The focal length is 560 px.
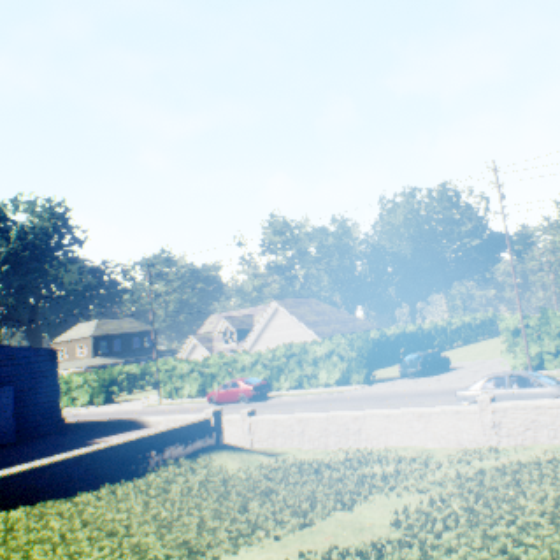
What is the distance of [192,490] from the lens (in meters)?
14.7

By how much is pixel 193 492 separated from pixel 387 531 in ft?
21.7

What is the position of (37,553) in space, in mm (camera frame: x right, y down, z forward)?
(-3543, 4181, 9759)

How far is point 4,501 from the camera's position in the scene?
15.4 m

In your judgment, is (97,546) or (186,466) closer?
(97,546)

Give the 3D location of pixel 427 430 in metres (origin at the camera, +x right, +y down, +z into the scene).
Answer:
(4.74, 4.73, 17.29)

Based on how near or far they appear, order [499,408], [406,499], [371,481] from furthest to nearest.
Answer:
1. [499,408]
2. [371,481]
3. [406,499]

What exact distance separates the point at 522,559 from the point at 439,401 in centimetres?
2004

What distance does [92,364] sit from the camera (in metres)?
80.7

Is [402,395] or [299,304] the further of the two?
[299,304]

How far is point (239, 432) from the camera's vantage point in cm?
2300

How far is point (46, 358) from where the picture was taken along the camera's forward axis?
89.0 feet

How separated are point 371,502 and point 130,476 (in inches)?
362

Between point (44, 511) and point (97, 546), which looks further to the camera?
point (44, 511)

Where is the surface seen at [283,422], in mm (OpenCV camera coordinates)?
(378, 5239, 21421)

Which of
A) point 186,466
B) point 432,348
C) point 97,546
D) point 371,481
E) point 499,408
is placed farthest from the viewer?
point 432,348

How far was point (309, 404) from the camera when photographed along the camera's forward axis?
3301cm

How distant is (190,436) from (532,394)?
11.4 m

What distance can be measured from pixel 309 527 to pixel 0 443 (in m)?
19.4

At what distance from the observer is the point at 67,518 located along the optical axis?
12115mm

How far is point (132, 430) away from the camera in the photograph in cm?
2219

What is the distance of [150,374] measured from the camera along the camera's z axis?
75735 millimetres

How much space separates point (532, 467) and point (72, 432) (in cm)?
1889
